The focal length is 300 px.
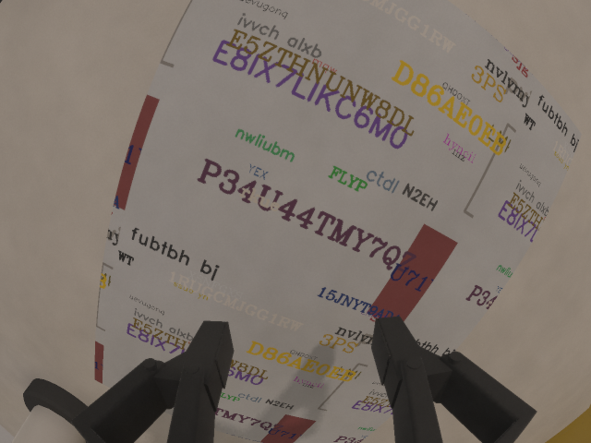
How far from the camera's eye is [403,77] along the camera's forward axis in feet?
0.35

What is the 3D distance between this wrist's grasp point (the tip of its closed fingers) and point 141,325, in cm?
9.6

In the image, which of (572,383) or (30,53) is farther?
(572,383)

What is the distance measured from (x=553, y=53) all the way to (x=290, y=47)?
0.14 metres

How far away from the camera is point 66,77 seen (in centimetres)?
9.9

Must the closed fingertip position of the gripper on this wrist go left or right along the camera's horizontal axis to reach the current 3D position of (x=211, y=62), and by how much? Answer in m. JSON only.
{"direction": "left", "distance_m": 0.036}

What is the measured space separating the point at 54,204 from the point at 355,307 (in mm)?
165

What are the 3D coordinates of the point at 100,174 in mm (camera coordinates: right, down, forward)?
(-90, -22, 116)

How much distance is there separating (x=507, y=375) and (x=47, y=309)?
34.3cm

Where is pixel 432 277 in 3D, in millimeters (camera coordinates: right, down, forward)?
(69, 28, 138)

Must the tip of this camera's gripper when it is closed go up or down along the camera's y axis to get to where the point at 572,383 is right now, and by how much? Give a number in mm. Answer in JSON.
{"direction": "down", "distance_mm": 146}

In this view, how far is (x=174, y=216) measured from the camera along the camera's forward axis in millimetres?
124

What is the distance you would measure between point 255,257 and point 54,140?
11.7cm

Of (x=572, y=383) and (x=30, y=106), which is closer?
(x=30, y=106)

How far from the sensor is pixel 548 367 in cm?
18.1

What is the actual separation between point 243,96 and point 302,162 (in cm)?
3.6

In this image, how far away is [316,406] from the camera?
169 millimetres

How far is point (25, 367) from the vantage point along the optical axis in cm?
16.6

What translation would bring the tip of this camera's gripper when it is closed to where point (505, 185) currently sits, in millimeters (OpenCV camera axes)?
(103, -63, 13)

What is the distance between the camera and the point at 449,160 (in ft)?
0.39

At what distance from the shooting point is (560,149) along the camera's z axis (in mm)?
116

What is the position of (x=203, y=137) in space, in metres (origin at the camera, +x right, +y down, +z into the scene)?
(-0.037, -0.034, 0.113)

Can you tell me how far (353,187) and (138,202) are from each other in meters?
0.10

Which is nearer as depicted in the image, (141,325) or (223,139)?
(223,139)

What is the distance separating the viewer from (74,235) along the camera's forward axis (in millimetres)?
126
